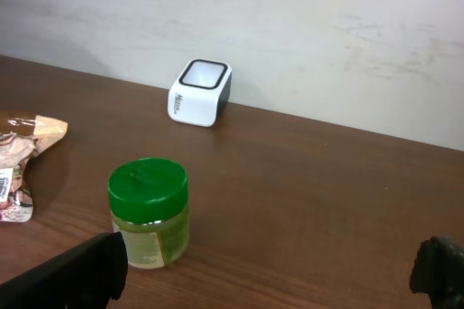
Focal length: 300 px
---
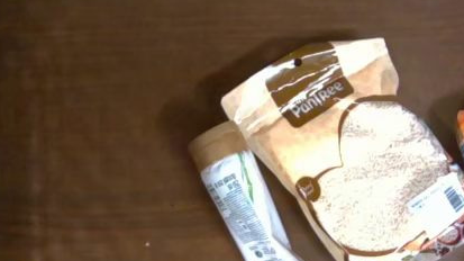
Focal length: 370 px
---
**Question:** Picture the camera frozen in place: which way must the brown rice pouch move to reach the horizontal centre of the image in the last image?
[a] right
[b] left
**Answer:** [b] left

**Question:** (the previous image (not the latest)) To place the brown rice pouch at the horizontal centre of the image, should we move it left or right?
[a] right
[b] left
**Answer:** [a] right

